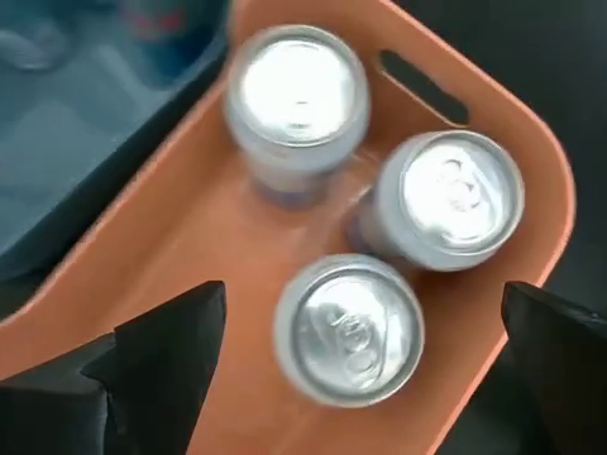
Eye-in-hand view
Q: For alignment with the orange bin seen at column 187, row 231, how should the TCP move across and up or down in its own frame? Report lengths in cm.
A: 10.4 centimeters left, then 4.4 centimeters down
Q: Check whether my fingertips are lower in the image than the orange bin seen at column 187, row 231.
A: yes
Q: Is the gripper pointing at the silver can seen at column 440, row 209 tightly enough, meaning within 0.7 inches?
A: no
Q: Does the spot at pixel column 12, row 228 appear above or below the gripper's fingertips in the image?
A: above
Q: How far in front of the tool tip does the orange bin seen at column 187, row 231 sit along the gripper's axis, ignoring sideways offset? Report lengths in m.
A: ~0.167 meters
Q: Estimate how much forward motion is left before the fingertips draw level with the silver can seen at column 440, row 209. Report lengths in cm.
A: ~7.1 centimeters
